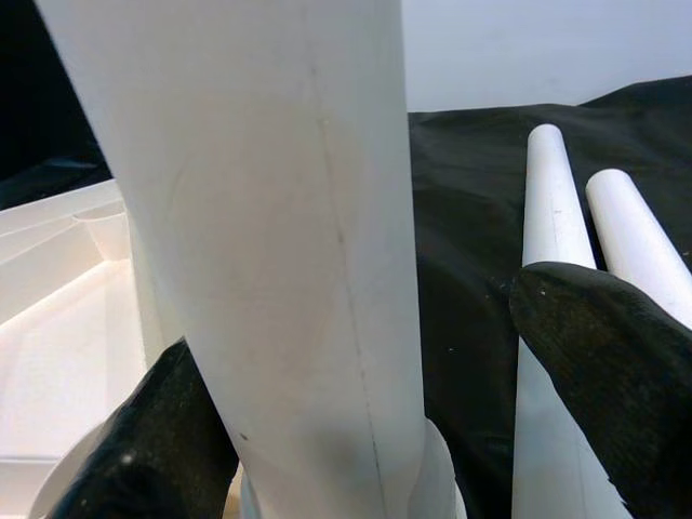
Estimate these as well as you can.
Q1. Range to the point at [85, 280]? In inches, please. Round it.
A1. 11 inches or so.

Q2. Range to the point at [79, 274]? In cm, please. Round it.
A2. Around 30 centimeters.

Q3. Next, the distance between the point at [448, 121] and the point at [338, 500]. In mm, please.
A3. Around 521 millimeters, point to point.

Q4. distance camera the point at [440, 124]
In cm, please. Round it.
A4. Its depth is about 53 centimeters.

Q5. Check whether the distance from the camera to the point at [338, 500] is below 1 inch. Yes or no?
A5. No.

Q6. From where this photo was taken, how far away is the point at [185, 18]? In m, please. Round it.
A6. About 0.04 meters from the camera.

